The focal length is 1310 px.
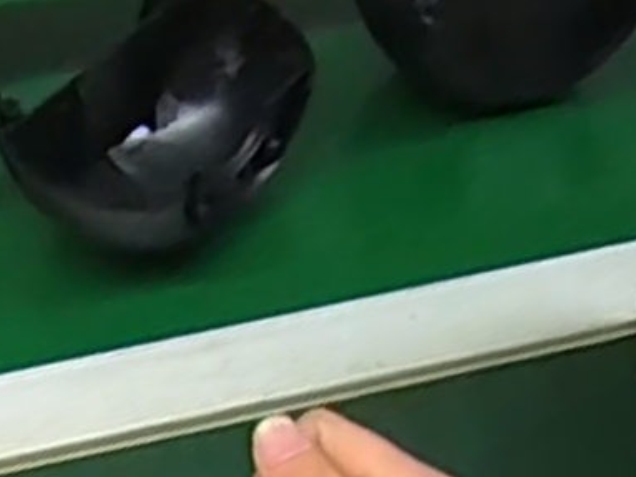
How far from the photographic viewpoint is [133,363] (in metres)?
0.50

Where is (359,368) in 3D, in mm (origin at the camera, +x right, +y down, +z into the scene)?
(16, 50, 509)

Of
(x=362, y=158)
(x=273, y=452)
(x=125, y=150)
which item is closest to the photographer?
(x=273, y=452)

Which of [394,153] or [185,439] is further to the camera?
[394,153]

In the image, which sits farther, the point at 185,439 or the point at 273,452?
the point at 185,439

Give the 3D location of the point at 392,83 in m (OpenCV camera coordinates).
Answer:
(0.035, -0.072, 0.623)

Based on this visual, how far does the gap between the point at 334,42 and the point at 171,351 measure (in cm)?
18.4

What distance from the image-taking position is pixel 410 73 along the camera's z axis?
1.973 feet

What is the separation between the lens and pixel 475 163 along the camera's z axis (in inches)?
25.22

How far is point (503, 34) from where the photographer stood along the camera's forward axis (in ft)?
1.84

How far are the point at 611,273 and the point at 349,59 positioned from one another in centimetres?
16.5

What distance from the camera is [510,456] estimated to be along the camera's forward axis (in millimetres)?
478

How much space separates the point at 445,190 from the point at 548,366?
0.543ft

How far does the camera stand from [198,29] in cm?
56.6

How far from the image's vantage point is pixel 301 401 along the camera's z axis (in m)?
0.50

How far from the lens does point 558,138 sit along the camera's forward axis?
634 millimetres

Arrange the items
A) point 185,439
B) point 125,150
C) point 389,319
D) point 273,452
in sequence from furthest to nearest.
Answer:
point 125,150 > point 389,319 > point 185,439 > point 273,452

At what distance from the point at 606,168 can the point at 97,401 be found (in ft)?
0.94

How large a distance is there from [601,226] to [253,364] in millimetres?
226

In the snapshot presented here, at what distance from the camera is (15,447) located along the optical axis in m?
0.47

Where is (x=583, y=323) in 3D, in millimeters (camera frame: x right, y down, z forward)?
(105, 34, 527)

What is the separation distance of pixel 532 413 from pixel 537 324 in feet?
0.17

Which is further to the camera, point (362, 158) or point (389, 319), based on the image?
point (362, 158)
